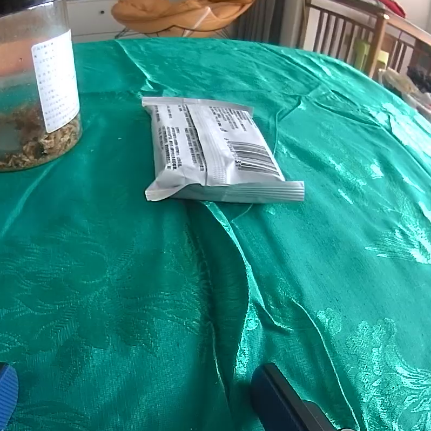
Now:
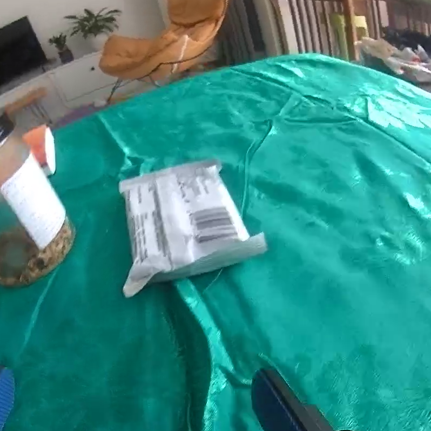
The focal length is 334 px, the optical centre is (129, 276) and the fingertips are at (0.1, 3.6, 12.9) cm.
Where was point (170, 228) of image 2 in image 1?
[207, 146]
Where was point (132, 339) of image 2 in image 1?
[146, 250]
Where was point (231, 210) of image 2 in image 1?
[269, 152]
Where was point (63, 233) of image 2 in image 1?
[72, 125]
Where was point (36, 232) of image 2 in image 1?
[48, 112]
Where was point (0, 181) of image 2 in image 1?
[33, 41]
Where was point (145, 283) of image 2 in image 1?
[173, 193]
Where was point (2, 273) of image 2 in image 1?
out of view
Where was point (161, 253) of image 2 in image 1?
[196, 166]
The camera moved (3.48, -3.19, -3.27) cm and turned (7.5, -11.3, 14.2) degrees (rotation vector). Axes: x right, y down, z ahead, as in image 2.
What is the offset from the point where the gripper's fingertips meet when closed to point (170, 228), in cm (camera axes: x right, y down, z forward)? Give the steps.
Same point in image 1: (207, 146)
Lens distortion: large, but it mostly cancels out here
Corrected for the turn = (207, 146) rotated by (-7.5, 11.3, -14.2) degrees = (244, 165)
Parallax in x = 244 - 170 = 74 px
Pixels from centre = 244 - 129 = 115 px
Depth = (focal length · move right - pixels from centre · move ahead) / parallax = (334 · 3.48 - 115 · (-3.27)) / 74 = (1162.32 - (-376.05)) / 74 = 1538.37 / 74 = 20.8 cm
Right of the camera = (x - centre x) · depth / focal length = (170 - 129) · 20.8 / 334 = 2.6 cm
Down from the camera = (y - centre y) · depth / focal length = (228 - 276) · 20.8 / 334 = -3.0 cm
From the fingertips = (right, down, depth) - fingertips = (2.6, -3.0, 20.8) - (0.1, 3.6, 12.9) = (2.5, -6.6, 7.9) cm
Would the fingertips close on that exact spot? no
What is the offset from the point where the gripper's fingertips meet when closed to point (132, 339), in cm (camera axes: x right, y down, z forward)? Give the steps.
Same point in image 1: (146, 250)
Lens distortion: small
Corrected for the turn = (146, 250) rotated by (-7.5, 11.3, -14.2) degrees = (211, 282)
Parallax in x = 211 - 132 = 79 px
Pixels from centre = 211 - 129 = 82 px
Depth = (focal length · move right - pixels from centre · move ahead) / parallax = (334 · 3.48 - 82 · (-3.27)) / 79 = (1162.32 - (-268.14)) / 79 = 1430.46 / 79 = 18.1 cm
Right of the camera = (x - centre x) · depth / focal length = (132 - 129) · 18.1 / 334 = 0.2 cm
Down from the camera = (y - centre y) · depth / focal length = (339 - 276) · 18.1 / 334 = 3.4 cm
From the fingertips = (right, down, depth) - fingertips = (0.2, 3.4, 18.1) - (0.1, 3.6, 12.9) = (0.1, -0.2, 5.2) cm
Would the fingertips close on that exact spot? no
